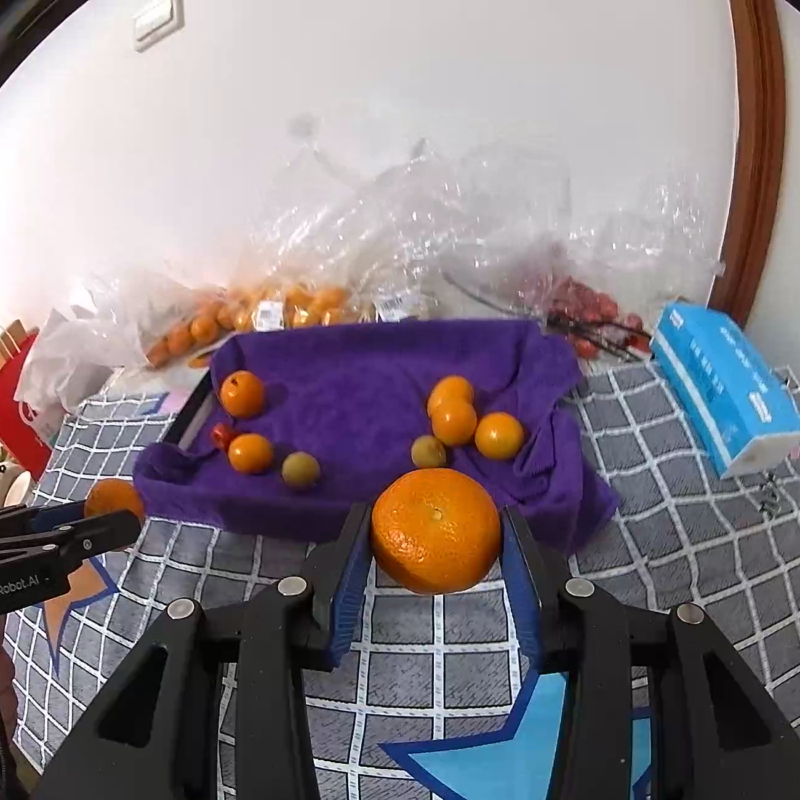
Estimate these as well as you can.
To set a cup at the far left of the pair in the image, next to which object should it go, the yellow-green fruit at (300,471) or the round orange at (434,523)?
a) the round orange
b) the yellow-green fruit
b
Within the frame, could more equal-width items be lined up side by side to the right of the blue tissue box at (748,423) than to its left?
a) yes
b) no
b
Which would a lidar pulse from the camera bounce back from sooner: the round orange at (434,523) or the yellow-green fruit at (300,471)?
a) the round orange
b) the yellow-green fruit
a
Starting at the round orange at (434,523) in the picture, which direction, right or left, leads horizontally to the yellow-green fruit at (300,471)?
a) right
b) left
b
